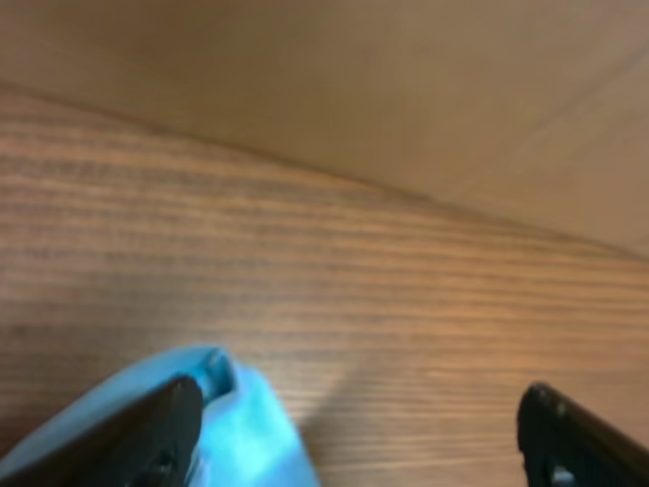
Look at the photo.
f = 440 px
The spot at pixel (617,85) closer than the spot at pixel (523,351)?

yes

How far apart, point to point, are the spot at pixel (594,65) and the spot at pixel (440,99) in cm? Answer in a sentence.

It's about 5.0 cm.

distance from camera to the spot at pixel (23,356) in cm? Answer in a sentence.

Its depth is about 12.9 cm.

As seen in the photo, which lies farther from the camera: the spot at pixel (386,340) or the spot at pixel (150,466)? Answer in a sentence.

The spot at pixel (386,340) is the more distant one.

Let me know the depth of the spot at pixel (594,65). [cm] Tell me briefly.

Maybe 13.2 cm.

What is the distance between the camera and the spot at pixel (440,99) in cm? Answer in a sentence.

The camera is 15.1 cm from the spot at pixel (440,99).

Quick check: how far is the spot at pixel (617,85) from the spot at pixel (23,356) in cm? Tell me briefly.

About 20.1 cm.

